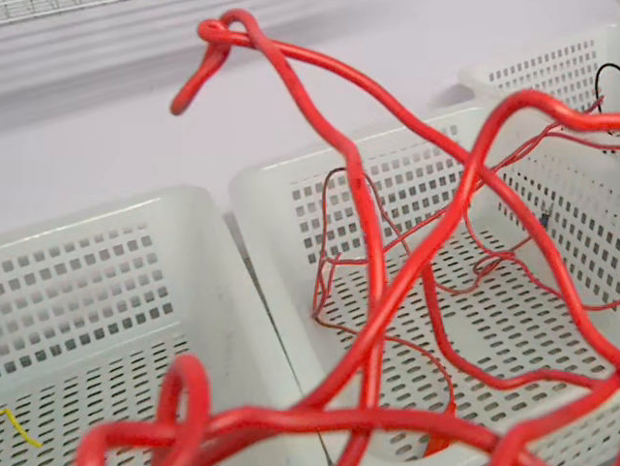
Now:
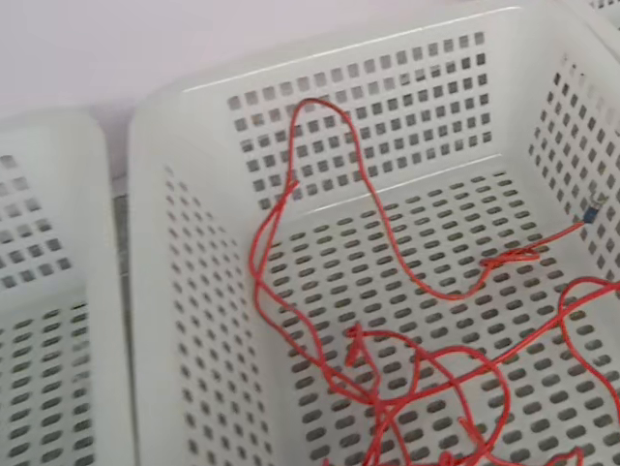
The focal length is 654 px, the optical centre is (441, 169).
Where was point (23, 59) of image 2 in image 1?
[137, 177]
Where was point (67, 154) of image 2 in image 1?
[182, 213]
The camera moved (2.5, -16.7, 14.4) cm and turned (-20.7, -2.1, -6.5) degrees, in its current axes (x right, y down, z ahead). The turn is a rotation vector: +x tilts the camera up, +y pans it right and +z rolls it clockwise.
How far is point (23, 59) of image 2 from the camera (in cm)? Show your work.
Match in image 1: (137, 177)
Lens distortion: small, but non-square pixels can throw off triangulation
Estimated depth ≈ 41.3 cm
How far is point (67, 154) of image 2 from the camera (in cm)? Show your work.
Match in image 1: (182, 213)
Lens distortion: small
With the camera's turn undone = (182, 213) rotated by (20.7, 2.1, 6.5) degrees = (208, -58)
Parallax in y = -58 − 154 = -212 px
Pixels from centre = -58 − 169 = -227 px
Depth = (focal length × move down − pixels from centre × move ahead) / parallax = (654 × (-16.7) − (-227) × 14.4) / (-212) = (-10921.8 − (-3268.8)) / (-212) = -7653 / (-212) = 36.1 cm
